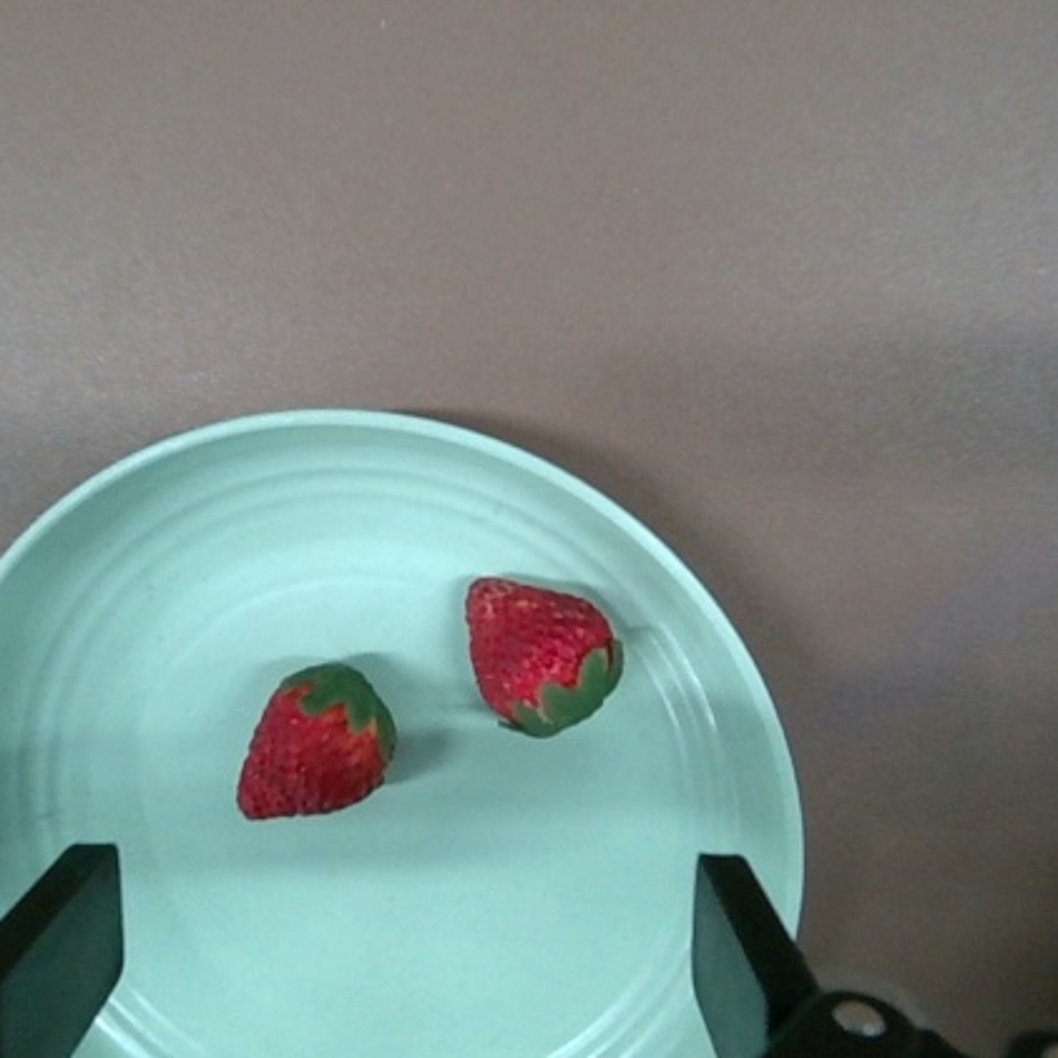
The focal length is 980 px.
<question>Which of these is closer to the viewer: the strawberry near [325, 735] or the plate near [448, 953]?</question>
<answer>strawberry</answer>
